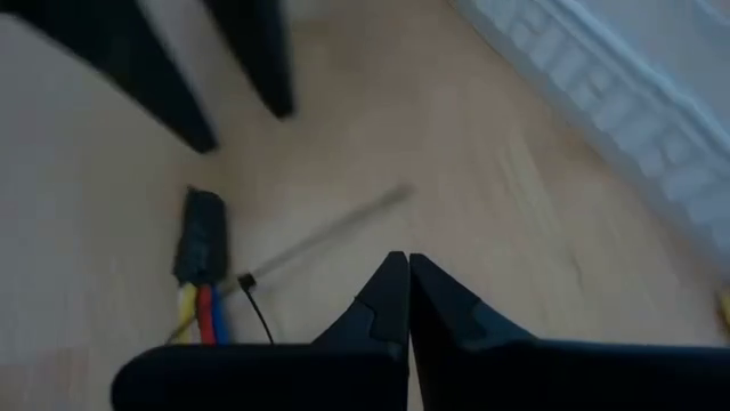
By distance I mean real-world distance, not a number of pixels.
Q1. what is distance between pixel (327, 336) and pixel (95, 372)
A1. 14.6 cm.

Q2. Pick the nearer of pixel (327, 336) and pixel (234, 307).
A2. Pixel (327, 336).

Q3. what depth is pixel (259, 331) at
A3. 15.8 cm.

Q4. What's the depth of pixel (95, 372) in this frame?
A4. 15.1 cm.

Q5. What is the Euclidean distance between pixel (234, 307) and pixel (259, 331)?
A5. 1.5 cm.

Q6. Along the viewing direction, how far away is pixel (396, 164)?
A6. 18.2 cm.

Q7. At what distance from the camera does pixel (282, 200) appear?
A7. 17.5 cm.

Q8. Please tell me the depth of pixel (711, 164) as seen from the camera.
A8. 14.2 cm.

